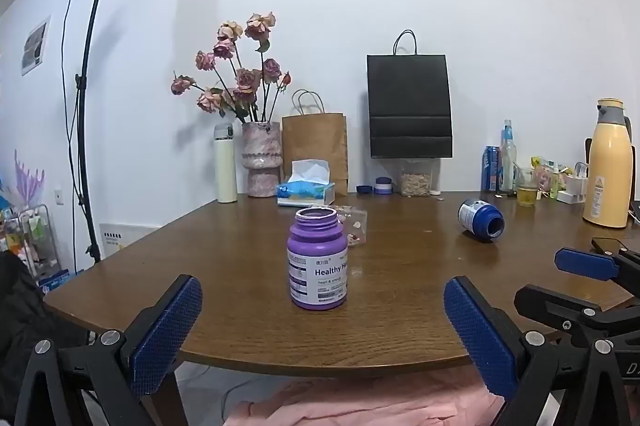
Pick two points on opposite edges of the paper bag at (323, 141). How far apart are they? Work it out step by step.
Actual span ≈ 21.1 cm
Edges: (282, 143), (346, 141)
Span in pixels = √((346 − 282)² + (143 − 141)²) = 64 px
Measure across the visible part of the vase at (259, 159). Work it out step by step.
Actual span ≈ 12.5 cm
Edges: (242, 159), (281, 159)
Span in pixels = 281 − 242 = 39 px
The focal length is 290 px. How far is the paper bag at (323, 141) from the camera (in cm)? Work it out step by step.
Distance from the camera = focal length × actual span / span in pixels = 290 × 21.1 / 64 = 95.6 cm
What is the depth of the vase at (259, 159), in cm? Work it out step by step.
Distance from the camera = focal length × actual span / span in pixels = 290 × 12.5 / 39 = 92.9 cm
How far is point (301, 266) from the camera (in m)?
0.27
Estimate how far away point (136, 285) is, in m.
0.31
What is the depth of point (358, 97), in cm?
92.3
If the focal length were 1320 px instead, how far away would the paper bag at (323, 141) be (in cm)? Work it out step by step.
Distance from the camera = focal length × actual span / span in pixels = 1320 × 21.1 / 64 = 435.2 cm
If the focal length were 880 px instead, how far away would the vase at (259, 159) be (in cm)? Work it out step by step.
Distance from the camera = focal length × actual span / span in pixels = 880 × 12.5 / 39 = 282.1 cm
